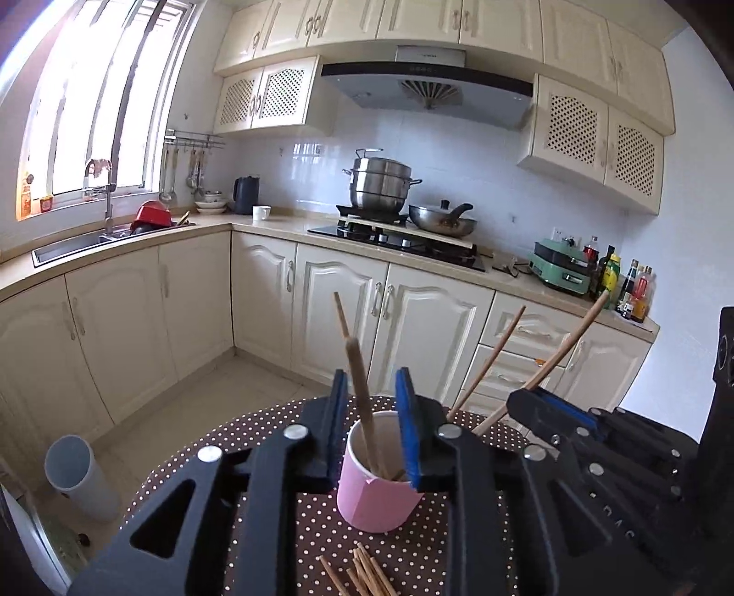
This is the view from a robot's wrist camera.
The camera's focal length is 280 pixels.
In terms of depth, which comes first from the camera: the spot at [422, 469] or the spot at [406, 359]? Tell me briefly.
The spot at [422, 469], it seems.
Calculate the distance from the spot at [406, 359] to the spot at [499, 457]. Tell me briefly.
Close to 1.059 meters.
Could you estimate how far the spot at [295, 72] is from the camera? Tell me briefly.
Maybe 1.067 meters.
